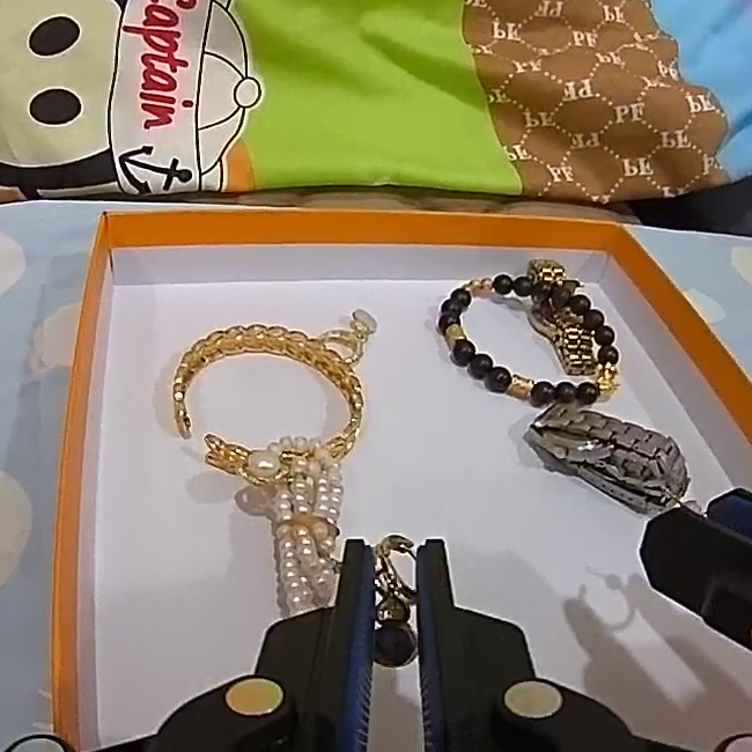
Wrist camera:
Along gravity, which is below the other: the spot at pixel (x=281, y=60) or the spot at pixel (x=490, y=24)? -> spot at pixel (x=281, y=60)
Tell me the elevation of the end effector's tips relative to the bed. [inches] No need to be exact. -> 2
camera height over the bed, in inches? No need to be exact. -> 6
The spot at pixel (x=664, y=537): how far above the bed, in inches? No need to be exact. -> 2
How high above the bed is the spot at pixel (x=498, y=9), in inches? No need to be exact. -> 3
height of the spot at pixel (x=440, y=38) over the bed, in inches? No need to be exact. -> 2
